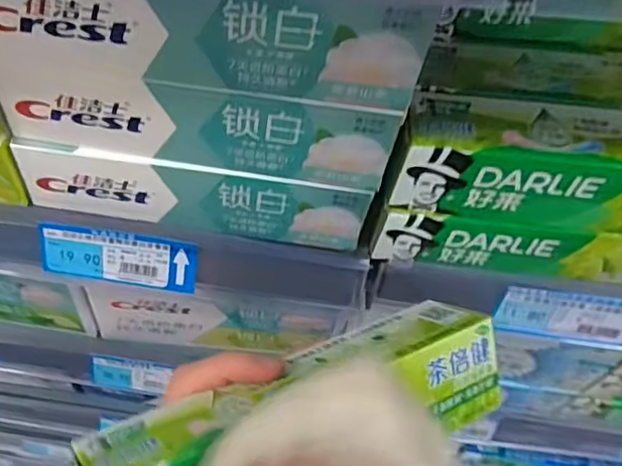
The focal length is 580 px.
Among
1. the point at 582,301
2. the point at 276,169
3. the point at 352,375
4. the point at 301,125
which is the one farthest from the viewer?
the point at 582,301

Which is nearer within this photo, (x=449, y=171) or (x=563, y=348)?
(x=449, y=171)

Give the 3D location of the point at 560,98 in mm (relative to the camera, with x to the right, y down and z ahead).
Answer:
(118, -68, 311)

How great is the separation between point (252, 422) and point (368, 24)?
157 millimetres

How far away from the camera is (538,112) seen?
0.304 metres

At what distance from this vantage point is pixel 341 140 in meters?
0.280

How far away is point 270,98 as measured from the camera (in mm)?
261

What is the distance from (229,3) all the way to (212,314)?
1.011 feet

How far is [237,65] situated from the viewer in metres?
0.246

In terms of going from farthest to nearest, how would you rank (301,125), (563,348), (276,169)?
(563,348), (276,169), (301,125)

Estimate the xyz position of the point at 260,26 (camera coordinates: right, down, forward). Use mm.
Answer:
(-21, -84, 230)

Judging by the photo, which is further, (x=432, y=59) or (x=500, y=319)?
(x=500, y=319)

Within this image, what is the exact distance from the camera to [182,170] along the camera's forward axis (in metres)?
0.305

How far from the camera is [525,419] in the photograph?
551mm

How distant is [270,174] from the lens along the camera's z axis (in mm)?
304

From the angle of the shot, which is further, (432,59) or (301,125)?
(432,59)

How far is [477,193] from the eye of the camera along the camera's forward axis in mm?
306

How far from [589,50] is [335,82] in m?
0.160

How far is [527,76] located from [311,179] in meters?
0.121

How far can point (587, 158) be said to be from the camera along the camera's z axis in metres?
0.292

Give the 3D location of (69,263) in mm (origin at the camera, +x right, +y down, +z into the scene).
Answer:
(-157, 19, 350)

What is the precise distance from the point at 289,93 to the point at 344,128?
0.106 ft

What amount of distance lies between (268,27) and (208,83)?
0.041m
